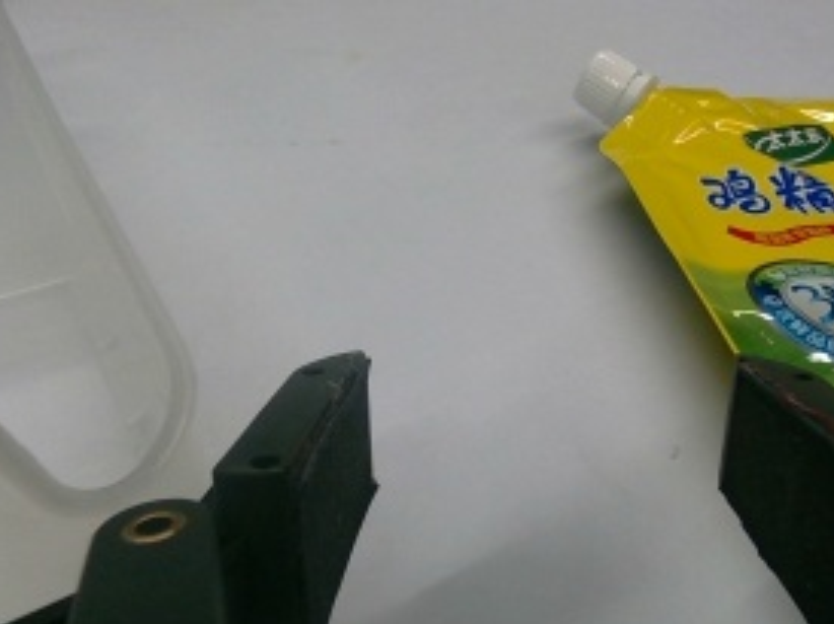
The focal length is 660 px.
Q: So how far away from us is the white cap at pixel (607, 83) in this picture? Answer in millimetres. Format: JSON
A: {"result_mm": 218}
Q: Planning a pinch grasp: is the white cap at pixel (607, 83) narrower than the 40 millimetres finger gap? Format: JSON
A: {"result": true}
